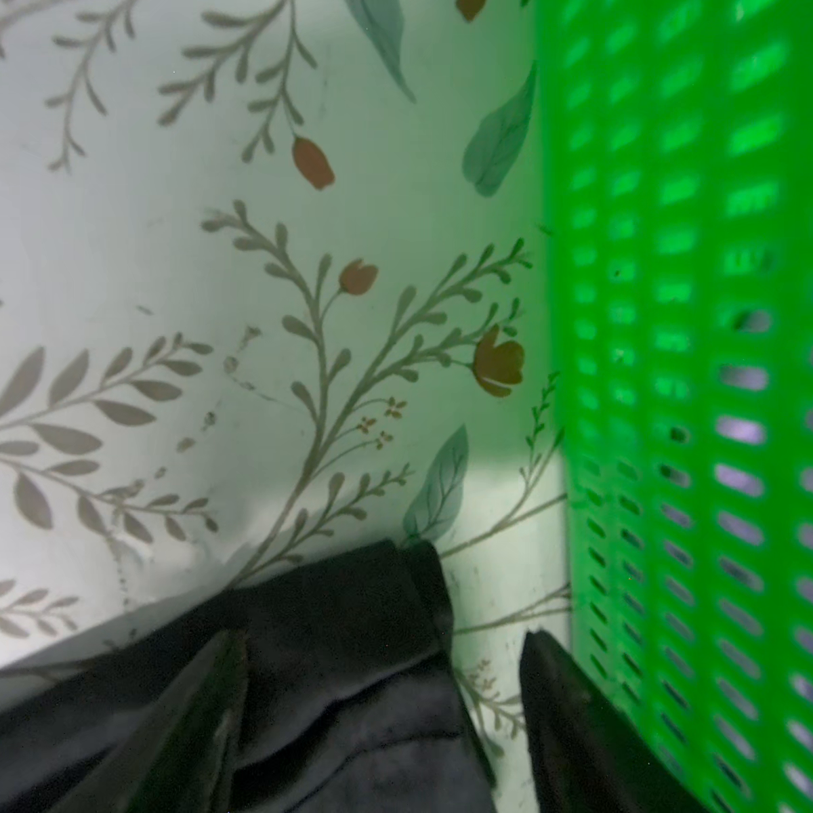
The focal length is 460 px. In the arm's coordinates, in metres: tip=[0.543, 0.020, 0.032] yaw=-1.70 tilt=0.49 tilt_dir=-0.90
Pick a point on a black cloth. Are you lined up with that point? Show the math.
Black cloth: pixel (353, 698)
Where the gripper would land: (361, 614)
Error right in the picture ≈ -0.003 m
Error up in the picture ≈ -0.018 m
Picture right, in the arm's axes = (cos(yaw), sin(yaw)) = (cos(-1.70), sin(-1.70)) = (-0.129, -0.992)
Picture up, in the arm's axes = (-sin(yaw), cos(yaw)) = (0.992, -0.129)
Move = error right · picture right + error up · picture up = -0.003 · (-0.129, -0.992) + (-0.018) · (0.992, -0.129) = (-0.017, 0.005) m
Goal = tip + move = (0.543, 0.020) + (-0.017, 0.005) = (0.526, 0.025) m
Distance to move = √((-0.017)² + 0.005²) = 0.018 m
Lined up (within 0.02 m)? 0.018 < 0.02, so yes
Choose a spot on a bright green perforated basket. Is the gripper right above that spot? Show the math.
Bright green perforated basket: pixel (805, 159)
Where the gripper would land: (361, 614)
Error right in the picture ≈ 0.041 m
Error up in the picture ≈ 0.082 m
Picture right, in the arm's axes = (cos(yaw), sin(yaw)) = (cos(-1.70), sin(-1.70)) = (-0.129, -0.992)
Picture up, in the arm's axes = (-sin(yaw), cos(yaw)) = (0.992, -0.129)
Move = error right · picture right + error up · picture up = 0.041 · (-0.129, -0.992) + 0.082 · (0.992, -0.129) = (0.076, -0.051) m
Goal = tip + move = (0.543, 0.020) + (0.076, -0.051) = (0.619, -0.031) m
Distance to move = √(0.076² + (-0.051)²) = 0.092 m
Lined up (within 0.02 m)? 0.092 ≥ 0.02, so no
